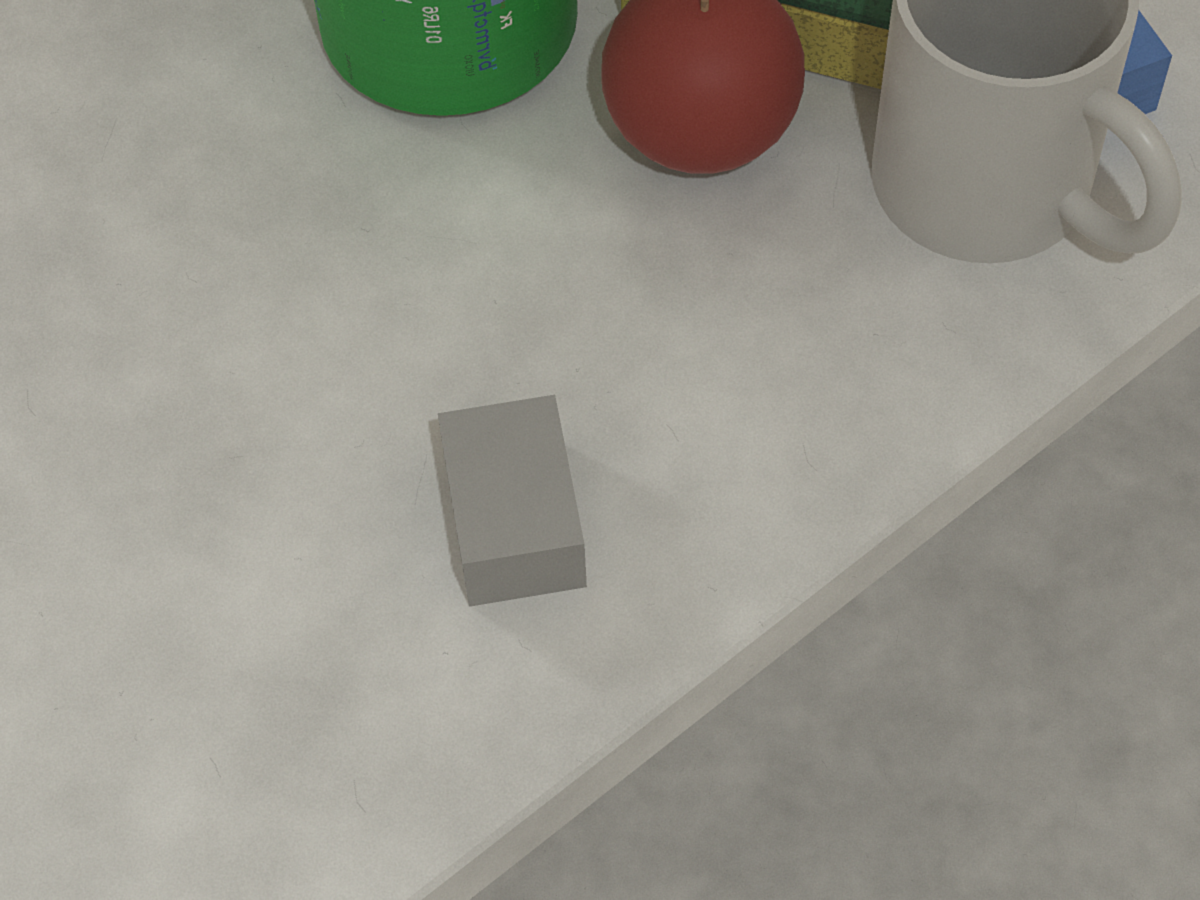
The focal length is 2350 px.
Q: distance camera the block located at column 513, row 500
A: 26.4 in.
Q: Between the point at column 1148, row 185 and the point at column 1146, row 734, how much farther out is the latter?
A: 33.3 in.
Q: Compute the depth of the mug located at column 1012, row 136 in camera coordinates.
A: 27.0 in.
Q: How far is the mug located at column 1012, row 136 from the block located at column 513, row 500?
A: 7.1 in.
